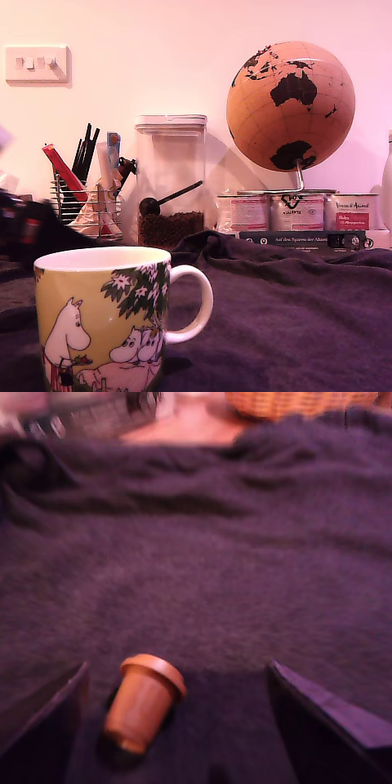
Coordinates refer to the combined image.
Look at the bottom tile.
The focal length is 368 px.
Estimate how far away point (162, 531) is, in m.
0.282
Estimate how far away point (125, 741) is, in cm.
14.5
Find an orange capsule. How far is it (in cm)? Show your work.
Position in the image: (144, 701)
Opposite edges: (111, 738), (166, 661)
Apparent size = √((166 - 111)² + (738 - 661)²) = 95 px
True size ≈ 3.7 cm
Distance from the camera = focal length × true size / apparent size = 368 × 3.7 / 95 = 14.3 cm
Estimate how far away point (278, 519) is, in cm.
29.7
